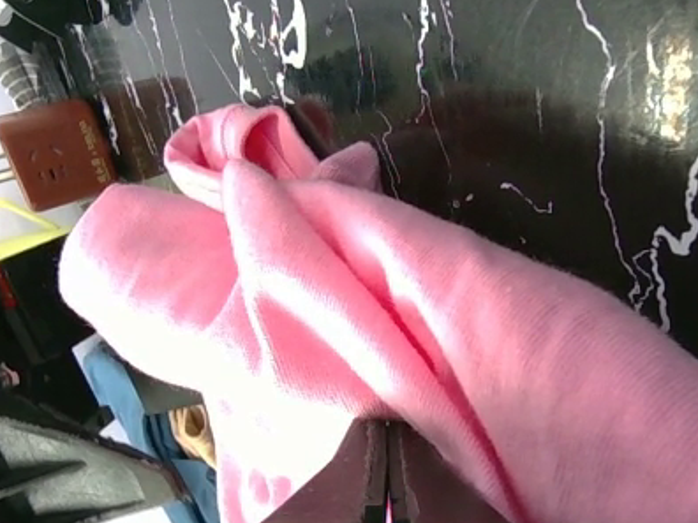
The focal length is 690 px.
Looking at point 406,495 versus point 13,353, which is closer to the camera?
point 406,495

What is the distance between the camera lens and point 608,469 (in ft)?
0.31

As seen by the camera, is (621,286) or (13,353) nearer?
(621,286)

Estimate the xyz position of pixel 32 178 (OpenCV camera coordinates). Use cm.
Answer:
(-19.5, -5.0, 44.6)

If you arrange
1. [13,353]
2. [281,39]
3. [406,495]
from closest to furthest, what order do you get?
1. [406,495]
2. [281,39]
3. [13,353]

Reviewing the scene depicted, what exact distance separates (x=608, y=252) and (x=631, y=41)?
3.3 cm

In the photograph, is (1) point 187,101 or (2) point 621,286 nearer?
(2) point 621,286

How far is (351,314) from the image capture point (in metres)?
0.13

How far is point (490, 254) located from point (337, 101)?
2.75 inches

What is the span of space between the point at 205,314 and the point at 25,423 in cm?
13.6

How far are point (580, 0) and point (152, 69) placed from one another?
247mm

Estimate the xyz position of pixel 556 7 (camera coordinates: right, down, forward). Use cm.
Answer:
(3.0, -3.7, 10.3)

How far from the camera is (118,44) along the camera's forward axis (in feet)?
1.14

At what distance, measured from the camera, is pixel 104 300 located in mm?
168

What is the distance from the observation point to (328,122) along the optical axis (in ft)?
0.59

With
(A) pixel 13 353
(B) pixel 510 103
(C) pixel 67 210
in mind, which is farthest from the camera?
(C) pixel 67 210

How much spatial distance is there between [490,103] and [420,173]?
31 millimetres

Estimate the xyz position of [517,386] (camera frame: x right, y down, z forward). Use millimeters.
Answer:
(26, 20, 106)

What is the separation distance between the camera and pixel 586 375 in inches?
3.90

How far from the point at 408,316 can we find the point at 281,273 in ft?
0.09

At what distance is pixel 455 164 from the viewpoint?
0.454 ft

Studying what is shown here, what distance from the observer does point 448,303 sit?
116 millimetres

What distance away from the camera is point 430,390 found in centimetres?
11.6
